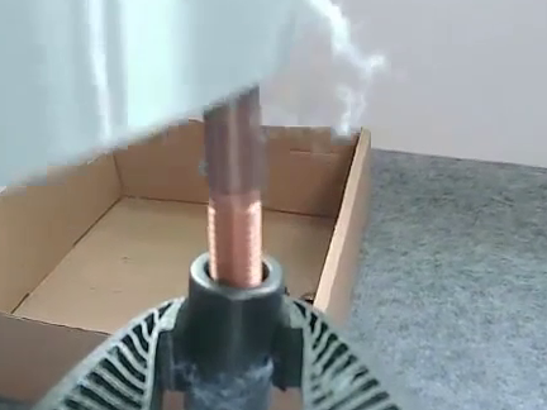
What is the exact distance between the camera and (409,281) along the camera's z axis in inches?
13.00

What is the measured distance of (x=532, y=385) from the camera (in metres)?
0.263

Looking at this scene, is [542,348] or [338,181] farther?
[338,181]

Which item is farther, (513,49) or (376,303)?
(513,49)

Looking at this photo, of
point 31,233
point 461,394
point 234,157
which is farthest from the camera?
point 31,233

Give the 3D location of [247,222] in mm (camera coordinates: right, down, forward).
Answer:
(-5, 3, 102)

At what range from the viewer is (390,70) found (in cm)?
42.7

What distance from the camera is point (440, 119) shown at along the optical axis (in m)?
0.434

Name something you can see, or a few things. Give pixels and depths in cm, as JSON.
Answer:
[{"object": "dark sleeve", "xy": [226, 349], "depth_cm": 10.9}]

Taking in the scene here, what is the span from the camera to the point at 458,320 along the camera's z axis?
0.302 m

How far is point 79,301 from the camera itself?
13.43 inches

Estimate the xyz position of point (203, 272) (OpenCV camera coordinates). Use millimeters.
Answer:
(-14, 13, 111)

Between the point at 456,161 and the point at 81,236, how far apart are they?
28.5cm

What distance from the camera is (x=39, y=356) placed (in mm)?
236

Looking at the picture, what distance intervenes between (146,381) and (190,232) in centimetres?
30.2

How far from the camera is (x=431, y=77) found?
42.0cm

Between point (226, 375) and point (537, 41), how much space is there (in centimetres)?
36.0

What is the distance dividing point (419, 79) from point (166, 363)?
0.360m
